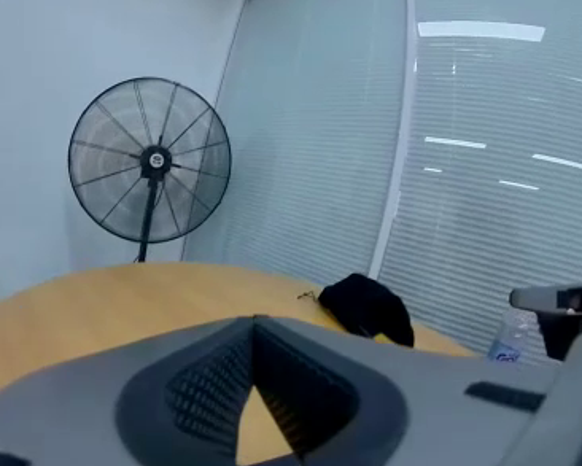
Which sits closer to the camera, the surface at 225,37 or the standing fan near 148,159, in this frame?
the standing fan near 148,159
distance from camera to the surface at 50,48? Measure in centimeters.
54.8 cm
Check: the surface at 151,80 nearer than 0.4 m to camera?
no
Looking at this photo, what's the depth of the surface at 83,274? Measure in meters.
0.387 m
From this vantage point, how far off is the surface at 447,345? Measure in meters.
0.551 m
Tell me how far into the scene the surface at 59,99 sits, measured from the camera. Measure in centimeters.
67.5 cm
